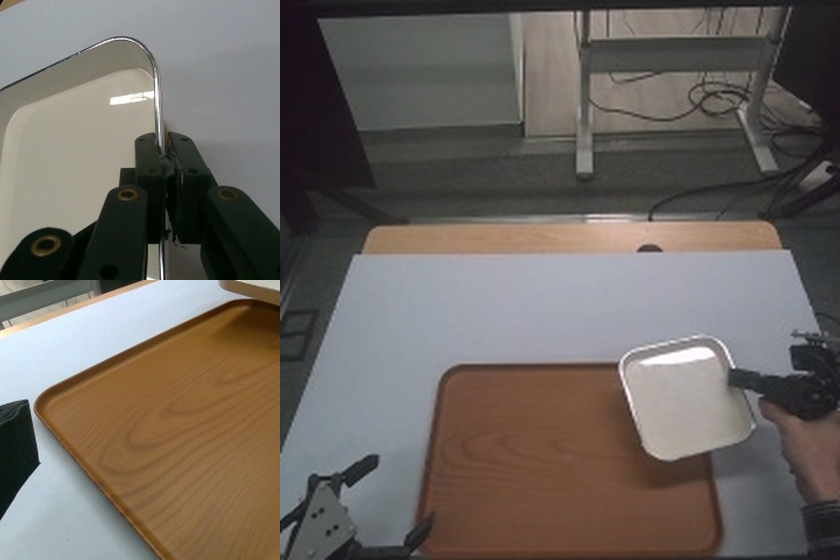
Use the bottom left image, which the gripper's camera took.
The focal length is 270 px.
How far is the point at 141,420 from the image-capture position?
0.25 meters

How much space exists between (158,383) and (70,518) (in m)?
0.17

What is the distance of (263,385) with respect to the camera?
268 millimetres

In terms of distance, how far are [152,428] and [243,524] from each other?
0.356 ft

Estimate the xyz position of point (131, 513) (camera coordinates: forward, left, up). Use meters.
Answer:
(0.182, 0.006, -0.064)

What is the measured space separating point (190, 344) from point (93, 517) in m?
0.25

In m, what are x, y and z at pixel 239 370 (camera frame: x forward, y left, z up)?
(0.292, -0.110, 0.054)

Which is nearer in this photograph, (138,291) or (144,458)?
(144,458)

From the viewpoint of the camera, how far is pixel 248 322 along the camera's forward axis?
1.247ft

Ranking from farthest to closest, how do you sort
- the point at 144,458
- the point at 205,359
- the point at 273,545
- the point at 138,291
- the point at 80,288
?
the point at 80,288
the point at 138,291
the point at 205,359
the point at 144,458
the point at 273,545

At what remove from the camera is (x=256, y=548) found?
157 mm

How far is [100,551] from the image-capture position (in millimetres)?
169

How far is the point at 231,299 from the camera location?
1.523ft

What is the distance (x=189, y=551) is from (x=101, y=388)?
7.66 inches

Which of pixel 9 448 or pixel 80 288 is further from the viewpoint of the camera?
pixel 80 288

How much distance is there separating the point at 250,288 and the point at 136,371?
18.1 cm

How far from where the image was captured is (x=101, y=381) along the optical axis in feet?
1.01

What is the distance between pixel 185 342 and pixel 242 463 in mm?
204

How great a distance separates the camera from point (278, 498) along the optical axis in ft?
0.58

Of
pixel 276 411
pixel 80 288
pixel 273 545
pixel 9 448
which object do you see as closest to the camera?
pixel 9 448

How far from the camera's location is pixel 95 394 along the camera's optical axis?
29.1cm

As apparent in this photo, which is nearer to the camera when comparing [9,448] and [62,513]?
[9,448]

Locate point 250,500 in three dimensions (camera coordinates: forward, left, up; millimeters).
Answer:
(180, -75, -54)
